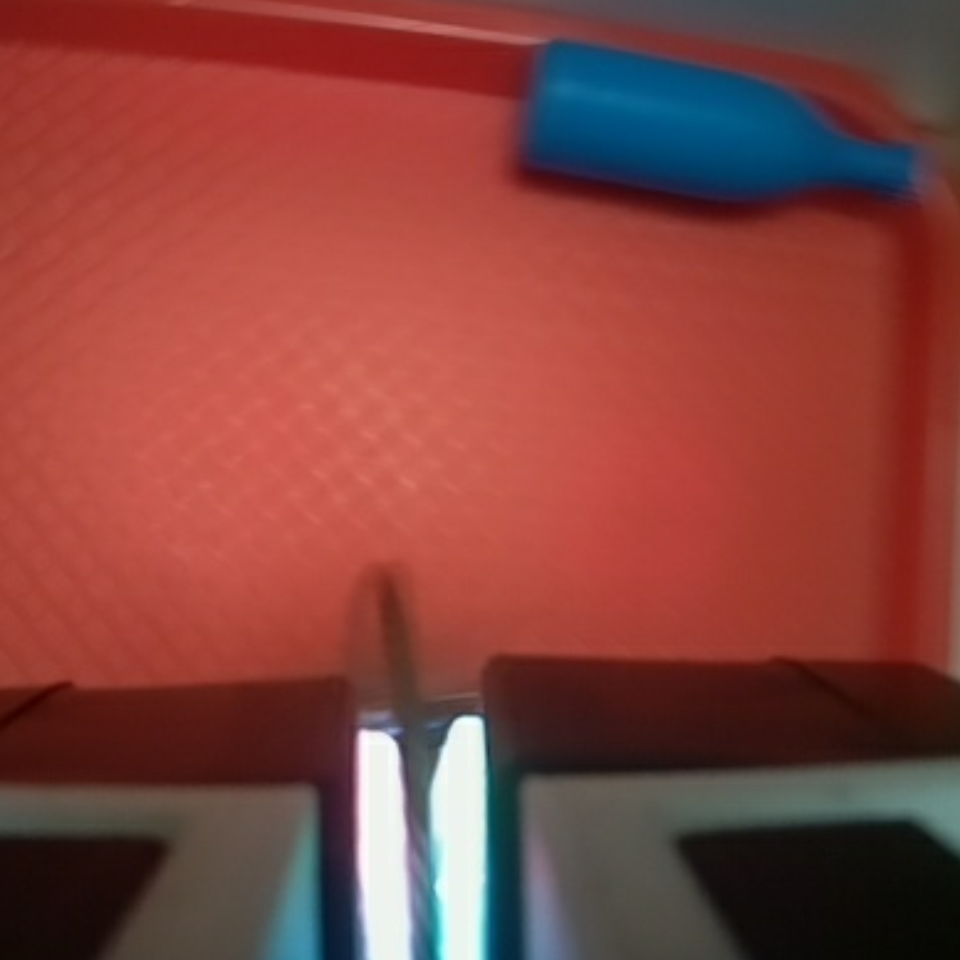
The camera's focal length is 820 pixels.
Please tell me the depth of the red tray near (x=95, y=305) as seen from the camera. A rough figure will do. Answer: about 22 centimeters
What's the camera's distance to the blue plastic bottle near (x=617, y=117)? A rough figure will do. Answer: about 20 centimeters
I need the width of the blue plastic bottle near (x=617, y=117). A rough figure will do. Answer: about 3 centimeters
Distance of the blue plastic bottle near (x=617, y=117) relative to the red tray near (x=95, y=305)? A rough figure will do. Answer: about 14 centimeters
